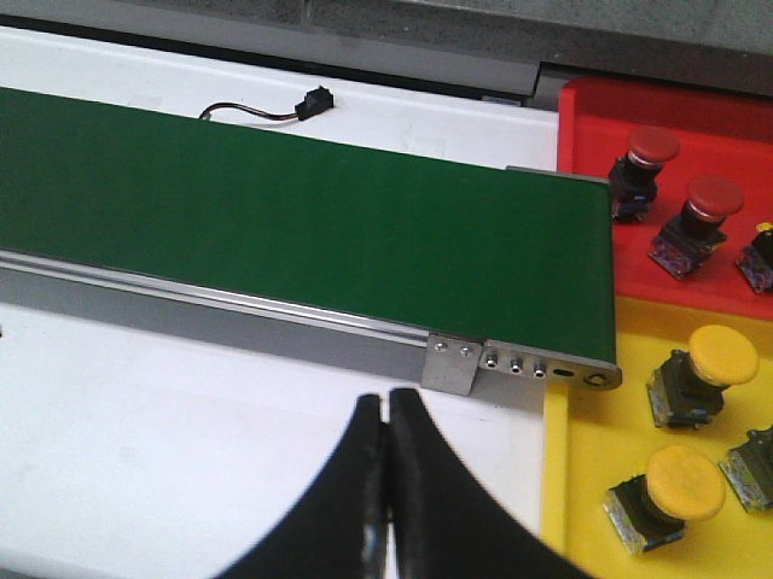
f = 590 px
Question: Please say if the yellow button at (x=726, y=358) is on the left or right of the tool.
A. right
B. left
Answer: A

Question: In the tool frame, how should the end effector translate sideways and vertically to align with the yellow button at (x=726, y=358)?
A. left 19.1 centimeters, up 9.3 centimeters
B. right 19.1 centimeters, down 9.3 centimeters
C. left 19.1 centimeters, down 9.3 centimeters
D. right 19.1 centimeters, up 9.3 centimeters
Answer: B

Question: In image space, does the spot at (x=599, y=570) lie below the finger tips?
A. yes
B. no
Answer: A

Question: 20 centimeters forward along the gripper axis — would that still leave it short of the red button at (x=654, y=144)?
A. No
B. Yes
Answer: B

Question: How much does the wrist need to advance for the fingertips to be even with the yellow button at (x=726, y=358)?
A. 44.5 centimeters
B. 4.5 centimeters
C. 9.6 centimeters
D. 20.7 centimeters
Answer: D

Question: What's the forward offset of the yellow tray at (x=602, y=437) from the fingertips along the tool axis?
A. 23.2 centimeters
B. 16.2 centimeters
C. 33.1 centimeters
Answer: A

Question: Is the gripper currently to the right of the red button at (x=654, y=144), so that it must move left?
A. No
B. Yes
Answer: A

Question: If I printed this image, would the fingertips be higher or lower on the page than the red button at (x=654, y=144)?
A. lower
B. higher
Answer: A

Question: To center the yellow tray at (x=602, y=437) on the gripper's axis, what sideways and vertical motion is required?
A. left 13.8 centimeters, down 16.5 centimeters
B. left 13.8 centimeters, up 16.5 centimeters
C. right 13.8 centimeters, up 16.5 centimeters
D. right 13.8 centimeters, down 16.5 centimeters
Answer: D

